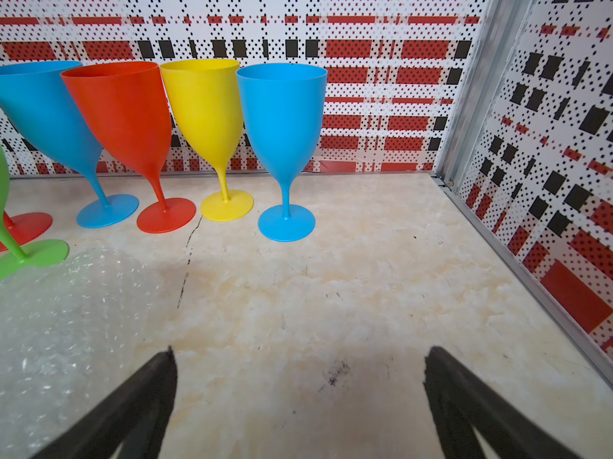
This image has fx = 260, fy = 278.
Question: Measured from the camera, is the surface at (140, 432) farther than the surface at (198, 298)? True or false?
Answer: False.

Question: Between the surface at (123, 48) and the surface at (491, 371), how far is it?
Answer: 57.7 centimeters.

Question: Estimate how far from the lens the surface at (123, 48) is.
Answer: 37.2 centimeters.

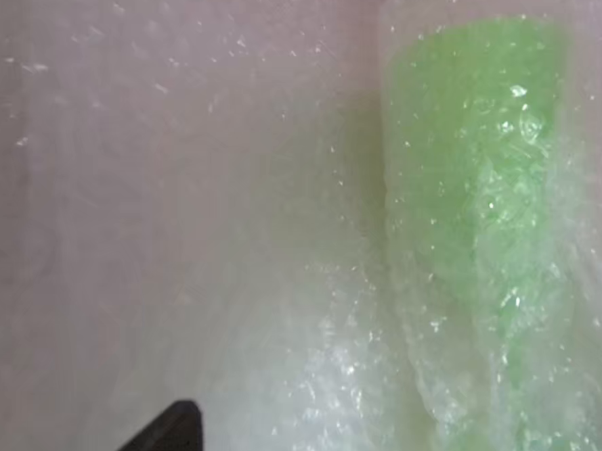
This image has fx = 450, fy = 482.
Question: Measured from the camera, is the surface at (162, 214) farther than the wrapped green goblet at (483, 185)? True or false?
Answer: True.

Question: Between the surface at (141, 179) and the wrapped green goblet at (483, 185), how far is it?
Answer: 13.8 centimeters.

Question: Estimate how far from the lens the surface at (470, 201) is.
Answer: 15.3 centimeters.

